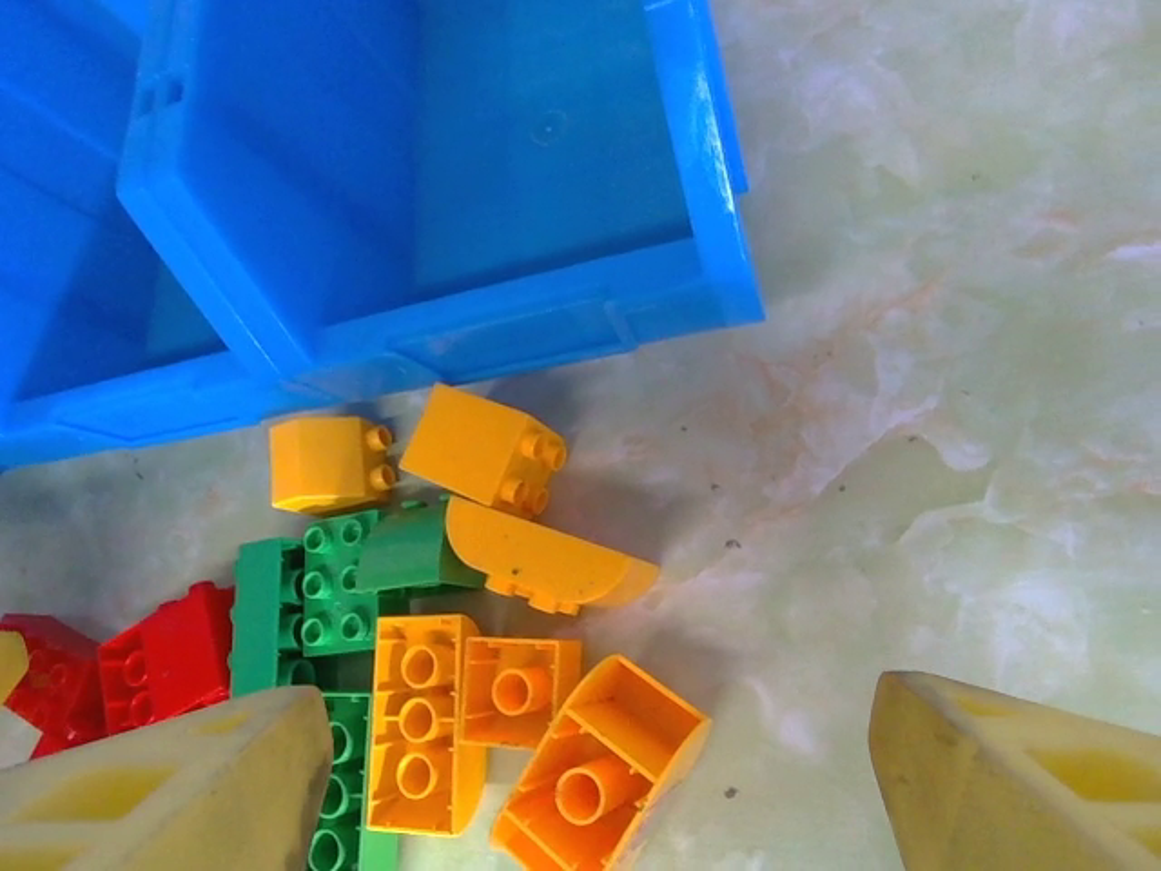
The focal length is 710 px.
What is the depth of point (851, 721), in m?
0.197
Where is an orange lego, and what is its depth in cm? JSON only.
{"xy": [626, 739], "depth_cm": 18.8}
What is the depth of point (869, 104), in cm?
24.4
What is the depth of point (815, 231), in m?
0.239
